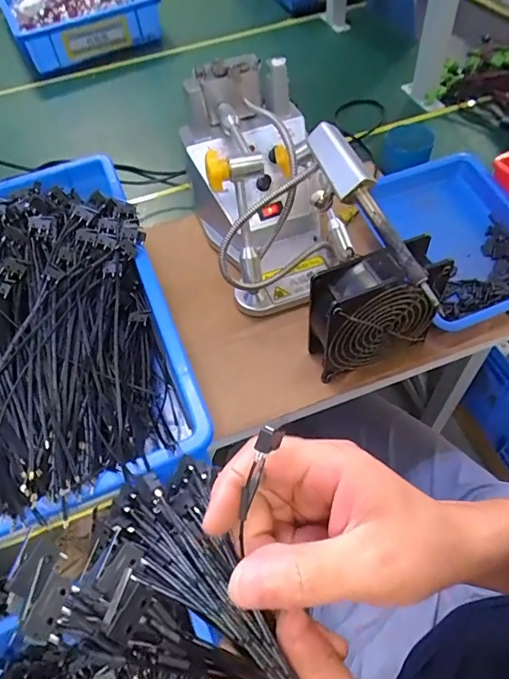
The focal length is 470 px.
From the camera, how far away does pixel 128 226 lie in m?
0.486

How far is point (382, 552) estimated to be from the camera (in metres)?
0.207

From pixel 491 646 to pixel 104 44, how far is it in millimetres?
1081

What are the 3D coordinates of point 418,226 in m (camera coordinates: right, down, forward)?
(0.216, -0.149, 0.614)

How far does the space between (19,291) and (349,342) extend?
31.6 cm

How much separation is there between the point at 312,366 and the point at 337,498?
26.6 centimetres

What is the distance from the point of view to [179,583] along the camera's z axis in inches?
8.96

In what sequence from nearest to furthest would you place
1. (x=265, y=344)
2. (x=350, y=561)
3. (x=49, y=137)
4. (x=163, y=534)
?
(x=350, y=561) → (x=163, y=534) → (x=265, y=344) → (x=49, y=137)

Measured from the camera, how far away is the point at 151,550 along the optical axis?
0.238 m

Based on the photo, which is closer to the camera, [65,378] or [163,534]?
[163,534]

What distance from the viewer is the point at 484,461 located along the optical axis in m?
1.214

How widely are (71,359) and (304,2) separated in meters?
0.950

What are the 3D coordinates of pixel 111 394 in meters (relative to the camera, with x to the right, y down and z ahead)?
(-0.132, 0.050, 0.427)

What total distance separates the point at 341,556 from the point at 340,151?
0.306m

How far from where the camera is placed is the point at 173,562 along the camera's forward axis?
233 millimetres

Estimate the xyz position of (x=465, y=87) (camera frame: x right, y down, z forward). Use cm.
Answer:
(33.7, -40.1, 74.2)

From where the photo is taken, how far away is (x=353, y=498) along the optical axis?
0.722ft

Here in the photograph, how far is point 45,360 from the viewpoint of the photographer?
0.430m

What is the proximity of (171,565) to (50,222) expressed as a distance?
35.9cm

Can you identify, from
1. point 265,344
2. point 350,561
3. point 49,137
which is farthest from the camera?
point 49,137

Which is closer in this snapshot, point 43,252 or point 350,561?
point 350,561

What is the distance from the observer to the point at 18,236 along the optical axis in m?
0.444
